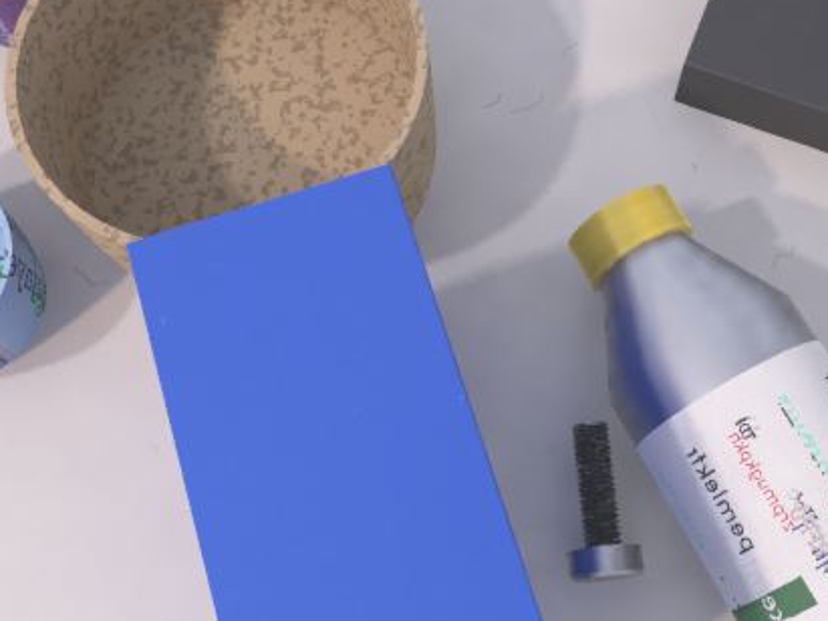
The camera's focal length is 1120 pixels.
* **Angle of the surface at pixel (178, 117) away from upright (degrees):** 90°
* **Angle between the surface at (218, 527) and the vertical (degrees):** 90°
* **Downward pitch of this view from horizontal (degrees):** 71°
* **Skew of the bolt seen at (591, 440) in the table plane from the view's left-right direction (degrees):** 87°
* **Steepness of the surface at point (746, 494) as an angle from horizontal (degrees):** 34°
